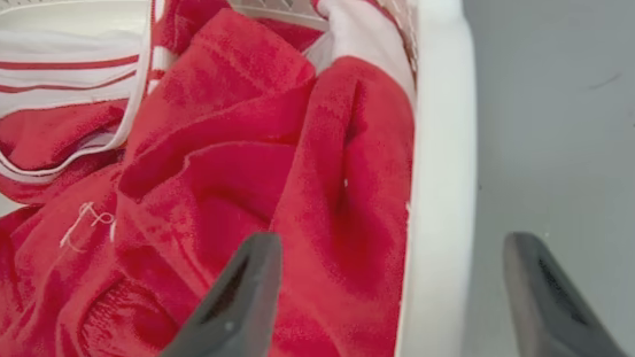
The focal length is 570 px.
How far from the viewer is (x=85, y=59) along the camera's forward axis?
0.954ft

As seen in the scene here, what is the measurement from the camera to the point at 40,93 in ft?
0.972

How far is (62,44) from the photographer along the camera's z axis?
0.296m

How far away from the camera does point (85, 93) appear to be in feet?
0.950

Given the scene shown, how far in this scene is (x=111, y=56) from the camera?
0.287 m

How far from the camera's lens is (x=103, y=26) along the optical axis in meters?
0.299

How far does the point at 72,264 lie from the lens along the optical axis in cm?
23.9

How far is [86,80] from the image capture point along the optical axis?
0.952ft

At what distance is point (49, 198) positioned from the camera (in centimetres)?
27.5
